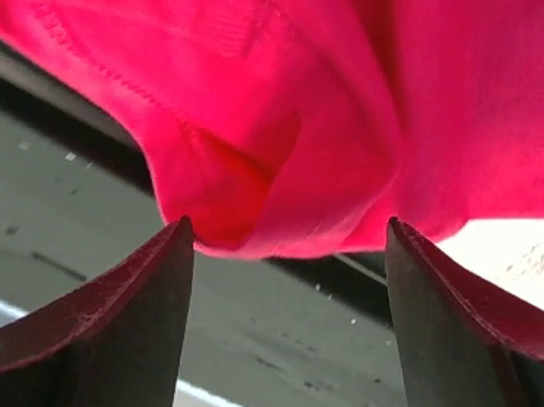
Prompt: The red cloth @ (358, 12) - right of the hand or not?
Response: yep

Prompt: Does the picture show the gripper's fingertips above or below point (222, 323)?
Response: above

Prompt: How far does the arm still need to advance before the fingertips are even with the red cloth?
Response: ~2.6 cm

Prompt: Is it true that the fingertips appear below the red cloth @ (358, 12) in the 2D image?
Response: yep

